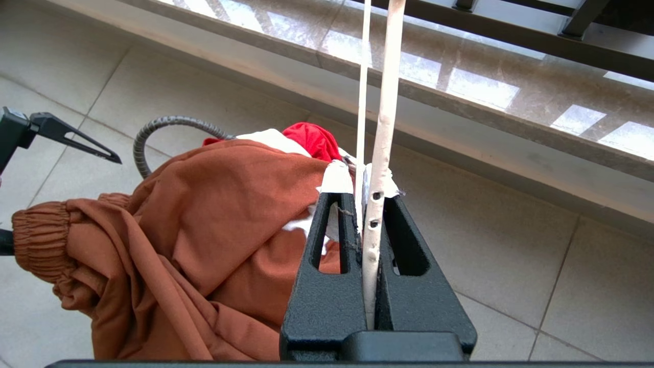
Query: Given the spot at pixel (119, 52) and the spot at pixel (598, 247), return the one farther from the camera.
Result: The spot at pixel (119, 52)
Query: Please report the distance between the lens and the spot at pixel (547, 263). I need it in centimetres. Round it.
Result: ~61 centimetres
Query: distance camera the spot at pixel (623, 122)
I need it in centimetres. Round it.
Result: ~39 centimetres
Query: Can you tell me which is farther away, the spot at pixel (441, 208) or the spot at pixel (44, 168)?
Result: The spot at pixel (44, 168)
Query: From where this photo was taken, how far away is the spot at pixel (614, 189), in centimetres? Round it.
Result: ~49 centimetres
